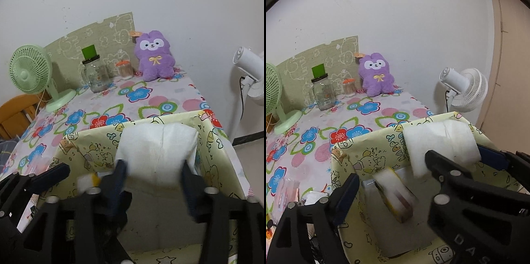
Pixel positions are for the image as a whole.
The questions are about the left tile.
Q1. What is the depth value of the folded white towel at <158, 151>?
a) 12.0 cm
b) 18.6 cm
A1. a

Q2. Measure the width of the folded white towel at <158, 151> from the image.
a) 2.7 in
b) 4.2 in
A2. a

